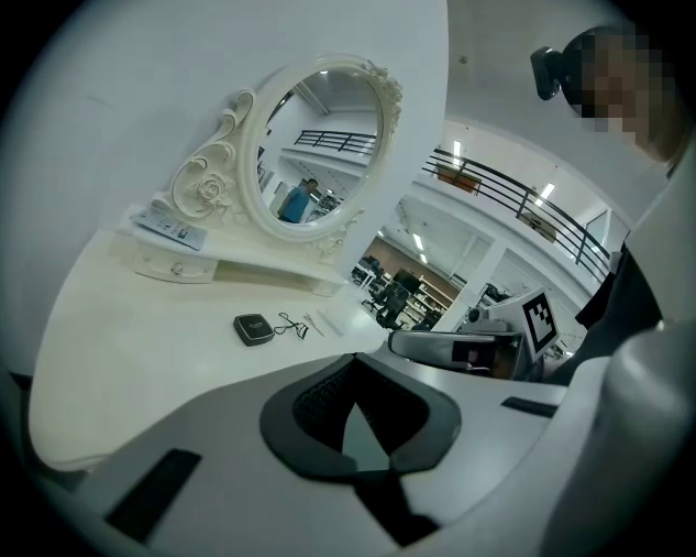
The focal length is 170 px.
depth to the compact at column 254, row 327 = 29.5 cm.
depth reading for the surface at column 216, row 160 = 26.2 cm.
depth margin the surface at column 470, row 236 over the surface at column 494, row 360 = 265.7 cm.
relative depth the surface at column 455, row 205 wrt the surface at column 290, row 227 = 182.2 cm.
the surface at column 240, row 240 distance to camera = 42.4 cm.
Euclidean distance the surface at column 494, row 360 to the compact at column 254, row 327 = 36.6 cm.
the surface at column 254, row 236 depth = 45.6 cm.
dist the surface at column 470, row 236 to the surface at column 254, row 236 = 360.6 cm.
